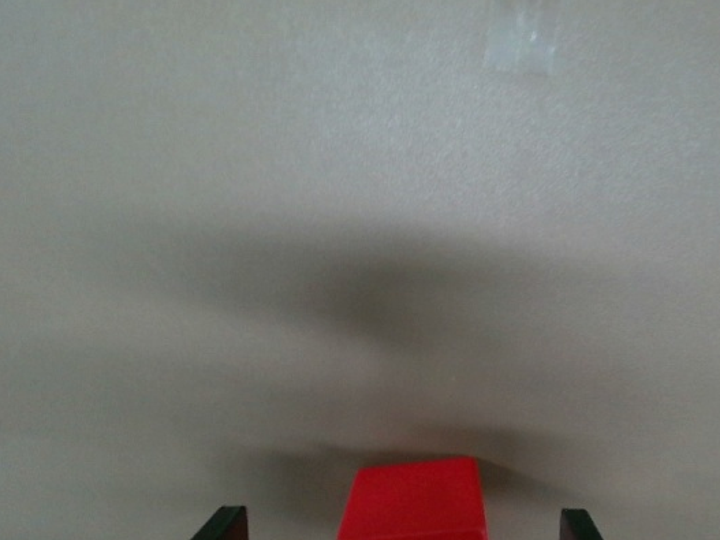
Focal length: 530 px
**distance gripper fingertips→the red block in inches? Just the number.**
0.3

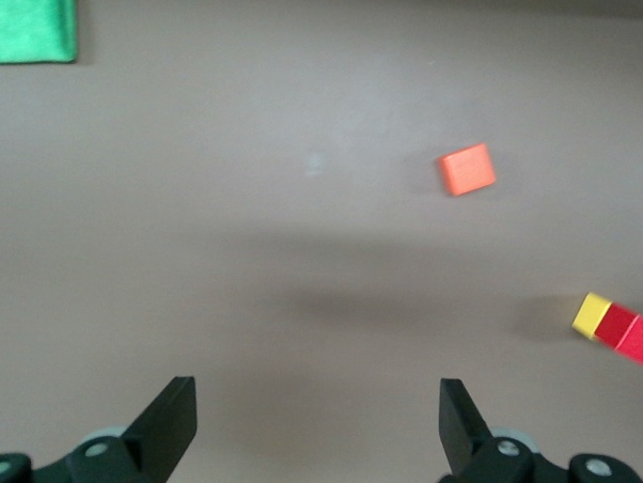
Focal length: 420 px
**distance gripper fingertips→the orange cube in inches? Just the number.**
15.4

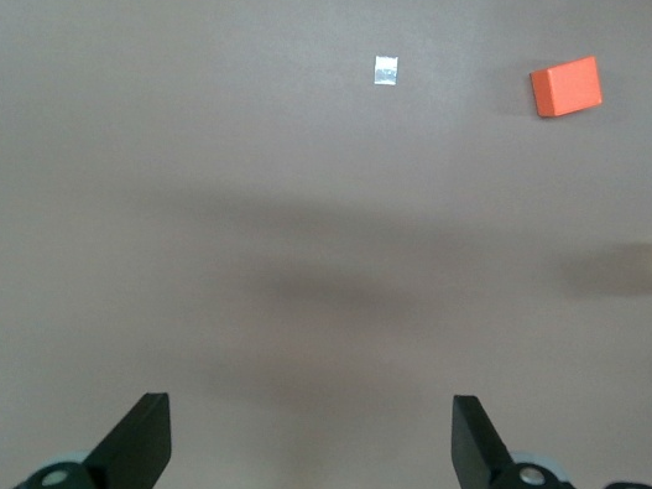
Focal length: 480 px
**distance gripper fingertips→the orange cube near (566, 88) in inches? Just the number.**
17.7

